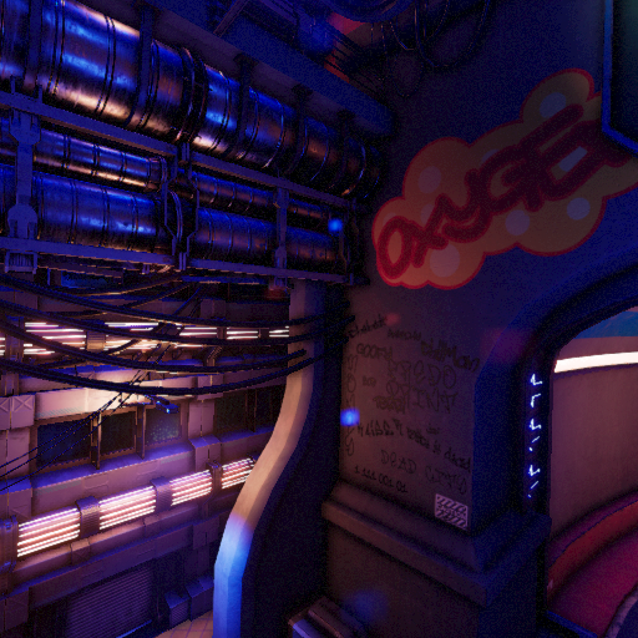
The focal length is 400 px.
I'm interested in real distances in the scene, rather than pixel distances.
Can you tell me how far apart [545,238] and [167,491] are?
12.0 metres

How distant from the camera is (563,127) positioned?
26.6ft

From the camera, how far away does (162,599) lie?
42.6ft

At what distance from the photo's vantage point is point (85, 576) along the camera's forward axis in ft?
36.6

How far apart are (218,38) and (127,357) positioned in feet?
28.3

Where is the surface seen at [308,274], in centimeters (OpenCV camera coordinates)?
(-24, -117, 1042)

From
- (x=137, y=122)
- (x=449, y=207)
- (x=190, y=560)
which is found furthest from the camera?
(x=190, y=560)

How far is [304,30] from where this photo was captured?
15.3m

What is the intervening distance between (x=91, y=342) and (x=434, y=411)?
8.95m

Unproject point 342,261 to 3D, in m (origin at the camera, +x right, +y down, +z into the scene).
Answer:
(0.70, -1.70, 11.49)

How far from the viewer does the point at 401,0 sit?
8.40 m

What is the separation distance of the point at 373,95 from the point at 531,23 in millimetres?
4642

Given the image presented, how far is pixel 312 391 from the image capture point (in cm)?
1183

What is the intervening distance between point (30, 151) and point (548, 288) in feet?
32.5

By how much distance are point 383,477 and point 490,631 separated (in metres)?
4.22

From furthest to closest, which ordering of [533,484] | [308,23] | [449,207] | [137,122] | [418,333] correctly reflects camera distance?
[308,23]
[533,484]
[418,333]
[449,207]
[137,122]

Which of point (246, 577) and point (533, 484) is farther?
point (533, 484)

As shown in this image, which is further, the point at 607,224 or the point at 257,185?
the point at 257,185

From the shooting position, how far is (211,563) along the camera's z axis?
14243mm

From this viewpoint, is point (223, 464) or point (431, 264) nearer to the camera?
point (431, 264)

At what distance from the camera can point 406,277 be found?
36.4 ft

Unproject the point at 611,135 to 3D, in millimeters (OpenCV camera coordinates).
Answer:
(5345, -3361, 6874)

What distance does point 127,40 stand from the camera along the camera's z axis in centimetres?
689
